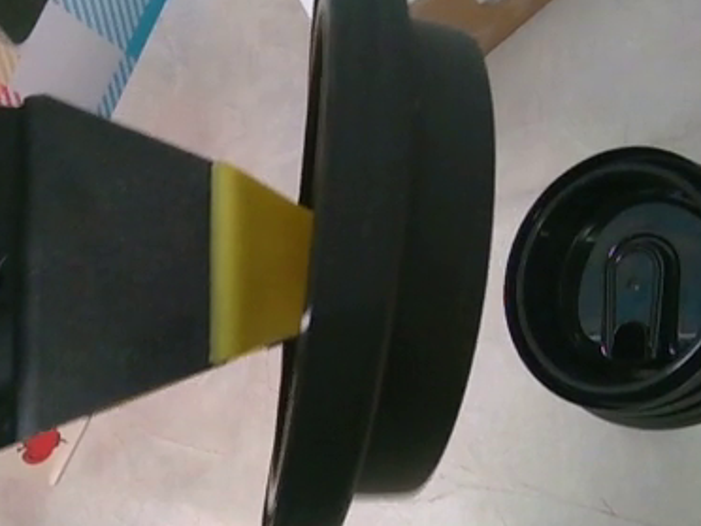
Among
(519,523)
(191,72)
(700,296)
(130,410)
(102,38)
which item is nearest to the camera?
(700,296)

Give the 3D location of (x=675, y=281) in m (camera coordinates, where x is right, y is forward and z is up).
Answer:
(0.109, 0.262, -0.007)

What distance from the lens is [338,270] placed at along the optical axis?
0.106m

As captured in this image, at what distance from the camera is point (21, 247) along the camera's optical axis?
0.403ft

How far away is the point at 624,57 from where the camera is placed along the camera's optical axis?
0.368m

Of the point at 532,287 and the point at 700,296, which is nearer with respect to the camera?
the point at 700,296

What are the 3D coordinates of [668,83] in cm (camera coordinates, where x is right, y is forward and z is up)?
(13.8, 34.9, 7.8)

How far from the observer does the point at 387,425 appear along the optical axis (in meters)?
0.120

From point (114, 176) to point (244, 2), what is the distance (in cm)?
50.5

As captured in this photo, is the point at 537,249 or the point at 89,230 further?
the point at 537,249

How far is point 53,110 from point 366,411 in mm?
73

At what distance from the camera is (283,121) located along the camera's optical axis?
505 mm

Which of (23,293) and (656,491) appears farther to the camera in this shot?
(656,491)

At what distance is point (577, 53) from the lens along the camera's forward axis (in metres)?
0.384

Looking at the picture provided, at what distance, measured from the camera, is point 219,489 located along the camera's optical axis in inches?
16.48

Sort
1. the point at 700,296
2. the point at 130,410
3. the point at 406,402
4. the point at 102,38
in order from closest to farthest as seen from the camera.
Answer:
the point at 406,402, the point at 700,296, the point at 130,410, the point at 102,38

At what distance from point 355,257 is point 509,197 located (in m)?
0.282

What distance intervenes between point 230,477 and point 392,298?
0.338 m

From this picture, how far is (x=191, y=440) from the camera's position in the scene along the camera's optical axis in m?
0.447

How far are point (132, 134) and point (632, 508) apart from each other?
0.246 metres

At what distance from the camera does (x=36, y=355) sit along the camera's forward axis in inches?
4.68

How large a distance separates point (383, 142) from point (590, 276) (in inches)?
7.86

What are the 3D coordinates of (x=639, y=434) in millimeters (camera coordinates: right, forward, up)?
(112, 297, -67)
